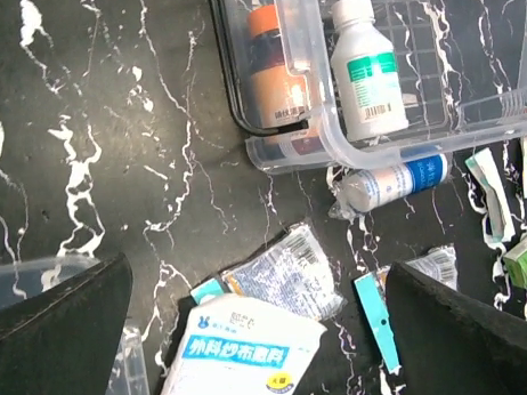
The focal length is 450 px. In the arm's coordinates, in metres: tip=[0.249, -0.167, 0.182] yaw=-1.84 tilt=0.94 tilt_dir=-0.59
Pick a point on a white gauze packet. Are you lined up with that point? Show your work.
White gauze packet: pixel (235, 378)
Spot straight below the gripper: (160, 238)
Offset right in the image: about 0.047 m
Offset up in the image: about -0.095 m
Image right, in the arm's axes = (cos(yaw), sin(yaw)) = (cos(-1.84), sin(-1.84)) = (-0.266, -0.964)
Image up, in the arm's axes = (-sin(yaw), cos(yaw)) = (0.964, -0.266)
Move = offset right * image right + offset up * image up = 0.047 * (-0.266, -0.964) + (-0.095) * (0.964, -0.266) = (-0.104, -0.020) m
New position = tip + move = (0.249, -0.167) + (-0.104, -0.020) = (0.145, -0.187) m
Length of the move = sqrt((-0.104)^2 + (-0.020)^2) = 0.106 m
Lined up (within 0.02 m)? 0.106 >= 0.02, so no
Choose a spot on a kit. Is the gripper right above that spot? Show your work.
Kit: pixel (452, 104)
Spot straight below the gripper: (160, 238)
Offset right in the image: about 0.253 m
Offset up in the image: about 0.113 m
Image right, in the arm's axes = (cos(yaw), sin(yaw)) = (cos(-1.84), sin(-1.84)) = (-0.266, -0.964)
Image up, in the arm's axes = (-sin(yaw), cos(yaw)) = (0.964, -0.266)
Move = offset right * image right + offset up * image up = 0.253 * (-0.266, -0.964) + 0.113 * (0.964, -0.266) = (0.042, -0.274) m
New position = tip + move = (0.249, -0.167) + (0.042, -0.274) = (0.291, -0.441) m
Length of the move = sqrt(0.042^2 + (-0.274)^2) = 0.277 m
Lined up (within 0.02 m)? 0.277 >= 0.02, so no
